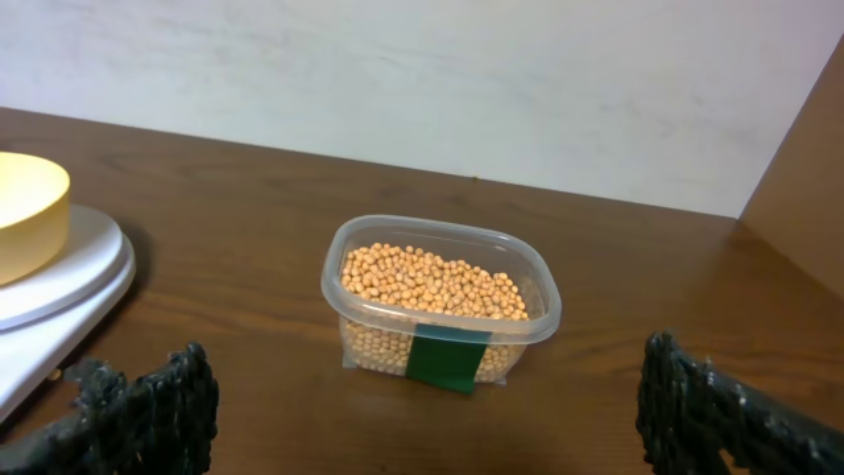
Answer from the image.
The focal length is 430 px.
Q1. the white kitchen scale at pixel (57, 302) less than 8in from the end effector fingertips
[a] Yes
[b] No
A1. [b] No

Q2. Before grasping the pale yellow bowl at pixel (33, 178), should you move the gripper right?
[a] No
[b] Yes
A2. [a] No

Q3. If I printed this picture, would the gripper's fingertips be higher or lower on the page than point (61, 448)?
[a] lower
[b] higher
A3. [b] higher

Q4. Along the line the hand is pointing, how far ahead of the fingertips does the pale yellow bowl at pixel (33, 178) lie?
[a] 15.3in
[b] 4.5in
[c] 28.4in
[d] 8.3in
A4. [d] 8.3in

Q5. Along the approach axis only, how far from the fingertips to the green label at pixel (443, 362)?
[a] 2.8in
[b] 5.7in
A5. [b] 5.7in

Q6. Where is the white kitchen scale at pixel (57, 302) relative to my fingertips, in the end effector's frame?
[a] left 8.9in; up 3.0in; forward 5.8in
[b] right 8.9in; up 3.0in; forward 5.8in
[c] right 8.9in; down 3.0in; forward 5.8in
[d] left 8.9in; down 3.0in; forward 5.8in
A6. [d] left 8.9in; down 3.0in; forward 5.8in

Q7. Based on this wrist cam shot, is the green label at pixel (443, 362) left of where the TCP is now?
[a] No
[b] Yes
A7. [a] No

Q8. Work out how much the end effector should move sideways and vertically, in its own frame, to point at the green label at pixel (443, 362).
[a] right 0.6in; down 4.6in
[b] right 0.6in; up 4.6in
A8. [a] right 0.6in; down 4.6in

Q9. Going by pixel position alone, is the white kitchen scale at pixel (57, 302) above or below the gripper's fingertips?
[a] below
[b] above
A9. [b] above

